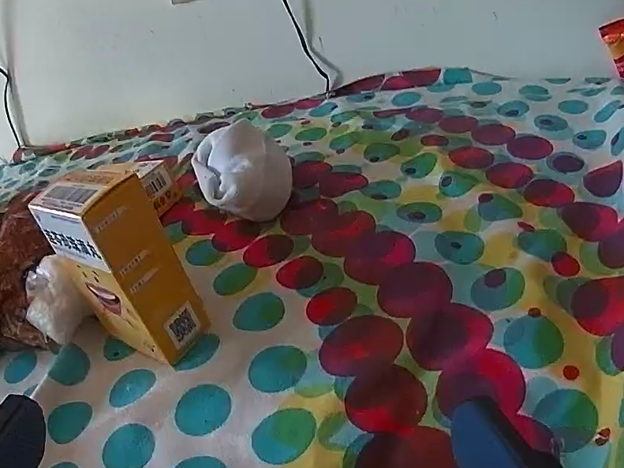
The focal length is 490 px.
When the small yellow carton at [99, 219] is dragged toward the photo's centre, which side of it leads, right or left?
a) left
b) right
-> b) right
If only the right half of the picture were blacked out, would the small yellow carton at [99, 219] be mostly blacked out too?
a) yes
b) no
-> b) no
